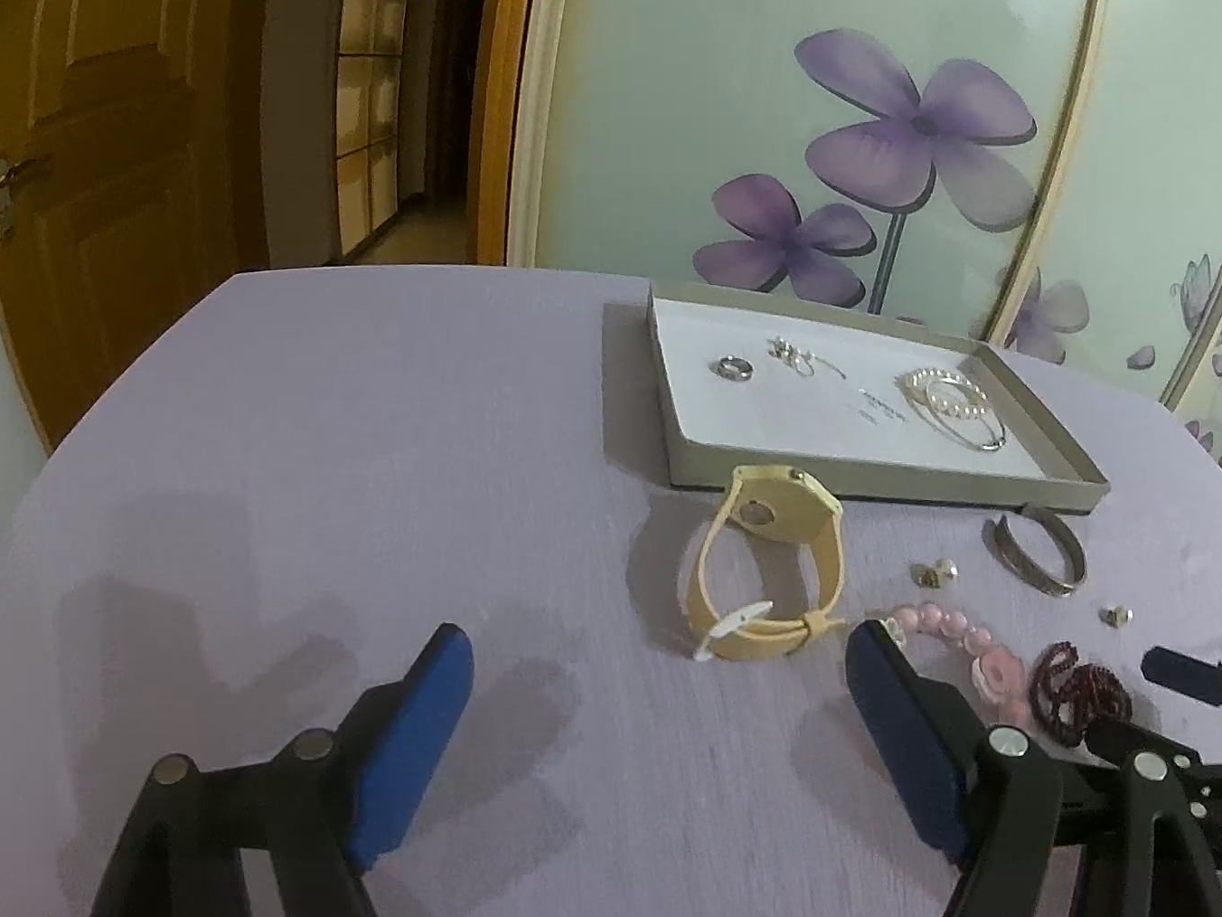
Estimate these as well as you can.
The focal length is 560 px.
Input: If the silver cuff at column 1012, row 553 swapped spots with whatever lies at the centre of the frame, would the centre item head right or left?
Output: Right
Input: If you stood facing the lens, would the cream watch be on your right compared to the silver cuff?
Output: Yes
